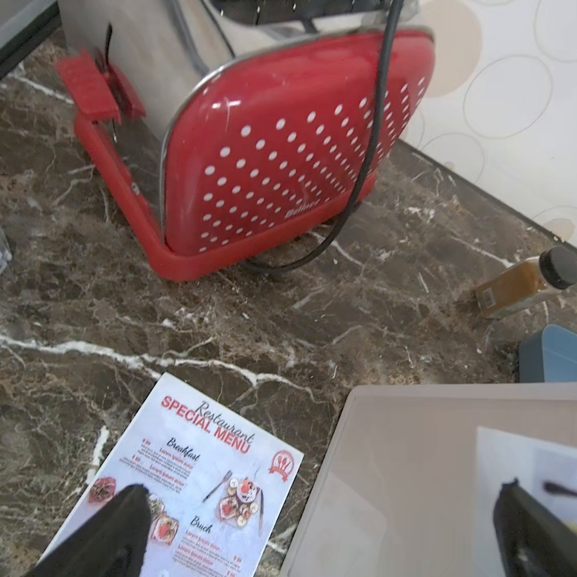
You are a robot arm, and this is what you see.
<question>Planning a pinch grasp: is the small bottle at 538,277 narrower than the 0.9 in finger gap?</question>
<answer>no</answer>
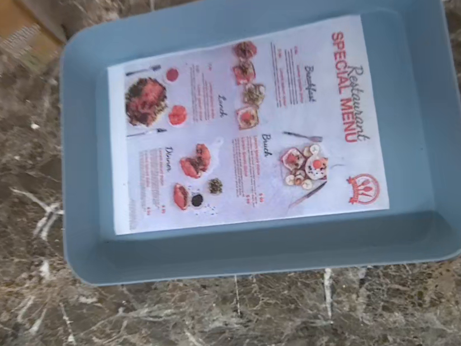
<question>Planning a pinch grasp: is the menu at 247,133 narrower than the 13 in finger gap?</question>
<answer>yes</answer>
